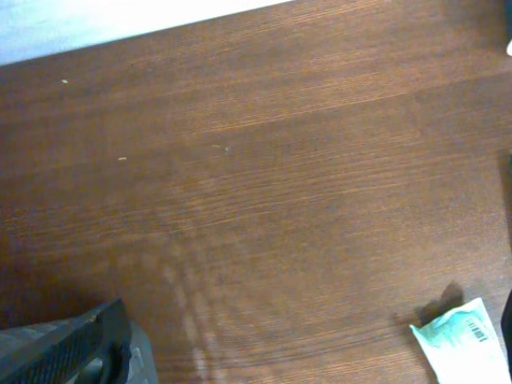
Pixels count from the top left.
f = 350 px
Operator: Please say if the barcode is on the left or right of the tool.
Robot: Right.
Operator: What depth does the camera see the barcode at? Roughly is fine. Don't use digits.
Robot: Thirty-four centimetres.
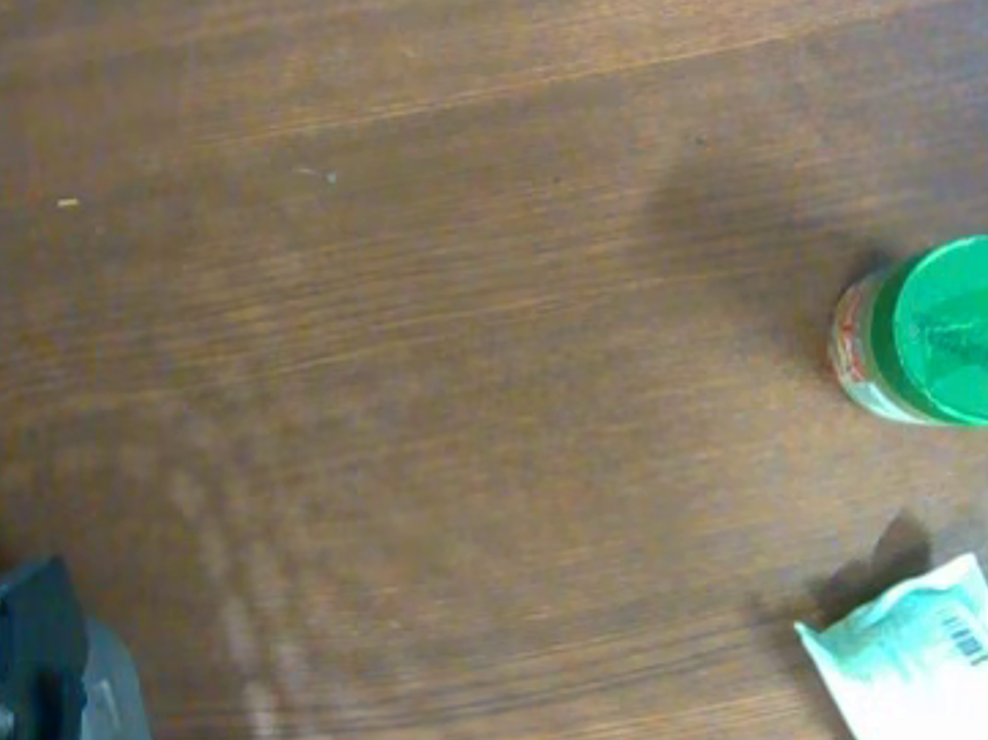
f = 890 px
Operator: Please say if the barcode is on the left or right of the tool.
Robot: Right.
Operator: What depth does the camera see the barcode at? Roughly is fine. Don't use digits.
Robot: Thirty-four centimetres.
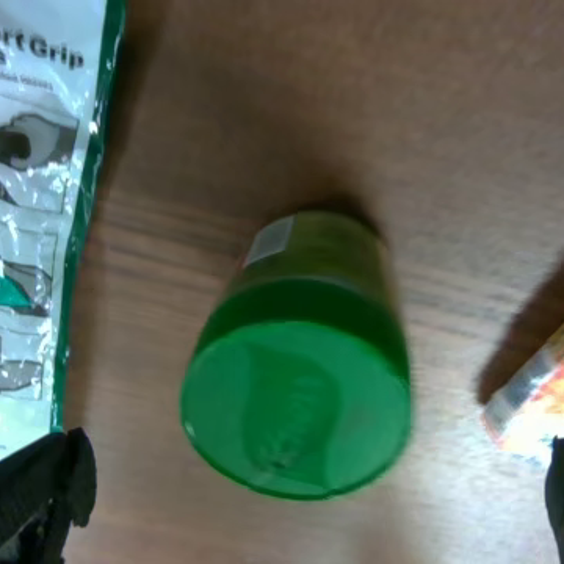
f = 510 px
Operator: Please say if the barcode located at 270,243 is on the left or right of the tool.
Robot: Left.
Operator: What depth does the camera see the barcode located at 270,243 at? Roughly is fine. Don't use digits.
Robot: Seventeen centimetres.
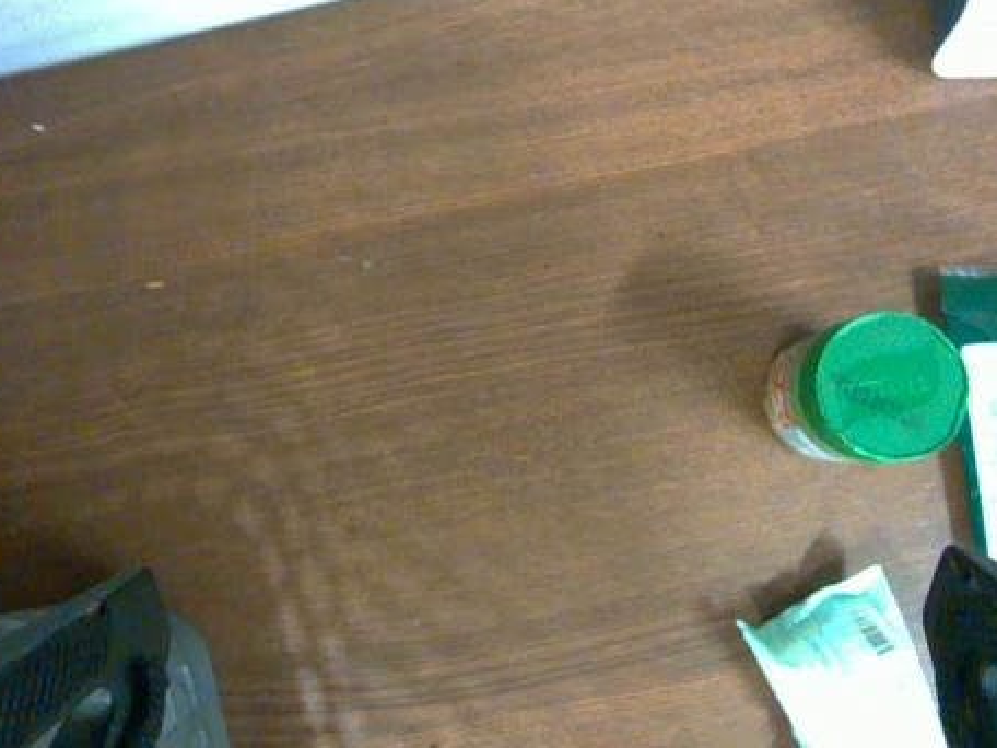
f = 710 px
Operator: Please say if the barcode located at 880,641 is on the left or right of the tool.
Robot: Right.
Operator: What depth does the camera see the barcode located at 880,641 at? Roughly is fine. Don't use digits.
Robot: Thirty-four centimetres.
